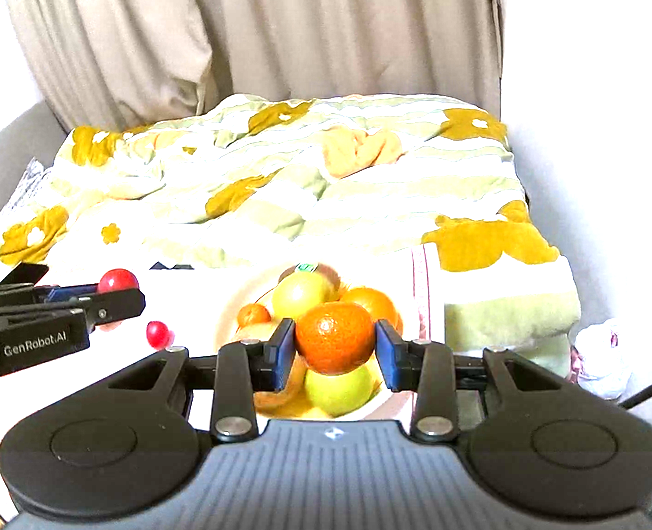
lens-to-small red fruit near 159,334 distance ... 13.6 inches.
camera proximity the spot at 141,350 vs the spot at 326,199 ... The spot at 141,350.
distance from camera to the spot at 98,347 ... 14.4 inches.
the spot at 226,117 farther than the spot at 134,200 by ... 8.6 inches.
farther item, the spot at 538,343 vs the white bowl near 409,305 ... The spot at 538,343.
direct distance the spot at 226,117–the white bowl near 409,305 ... 44.8 inches.
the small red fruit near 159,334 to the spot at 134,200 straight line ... 30.8 inches.
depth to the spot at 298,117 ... 43.4 inches.
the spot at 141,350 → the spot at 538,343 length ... 21.6 inches.
